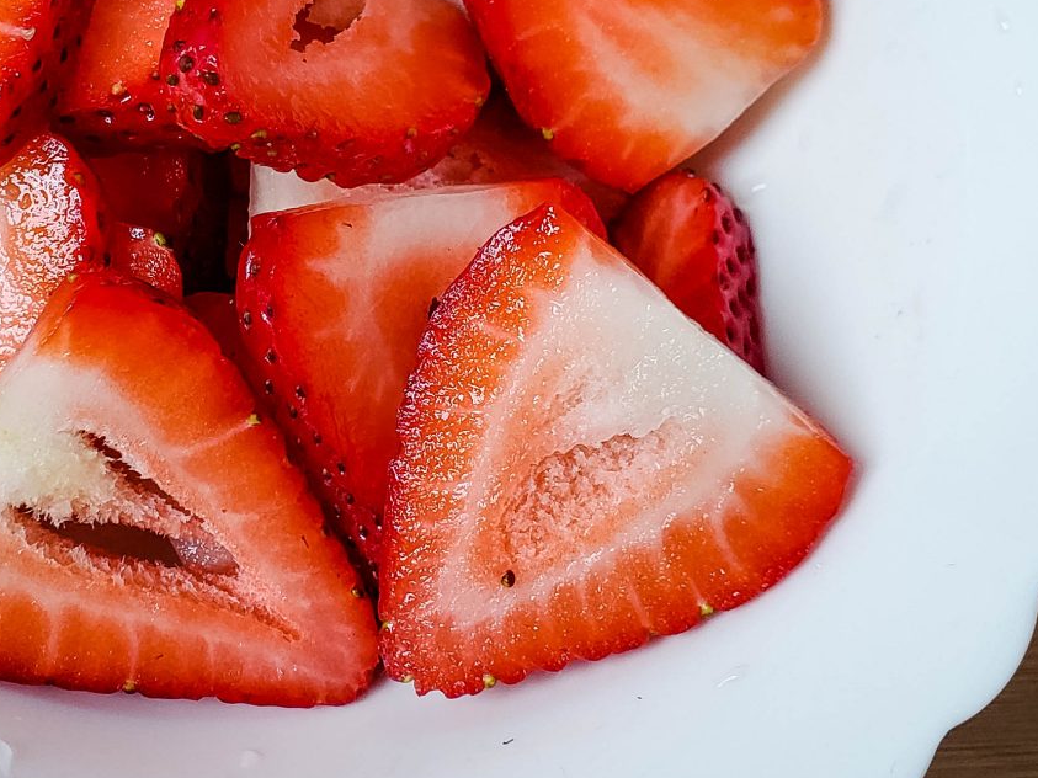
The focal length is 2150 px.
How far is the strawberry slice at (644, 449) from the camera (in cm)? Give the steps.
Edges: (703, 328), (398, 679)
True size ≈ 3.8 cm
Size in pixels = sqrt((703 - 398)^2 + (679 - 328)^2) = 465 px
Distance = focal length * true size / size in pixels = 2150 * 3.8 / 465 = 17.6 cm
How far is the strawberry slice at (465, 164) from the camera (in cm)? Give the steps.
Edges: (248, 190), (625, 194)
True size ≈ 3.4 cm
Size in pixels = sqrt((625 - 248)^2 + (194 - 190)^2) = 377 px
Distance = focal length * true size / size in pixels = 2150 * 3.4 / 377 = 19.4 cm
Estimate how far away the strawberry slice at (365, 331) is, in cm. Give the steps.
Edges: (584, 194), (340, 534)
True size ≈ 3.5 cm
Size in pixels = sqrt((584 - 340)^2 + (534 - 194)^2) = 418 px
Distance = focal length * true size / size in pixels = 2150 * 3.5 / 418 = 18.0 cm
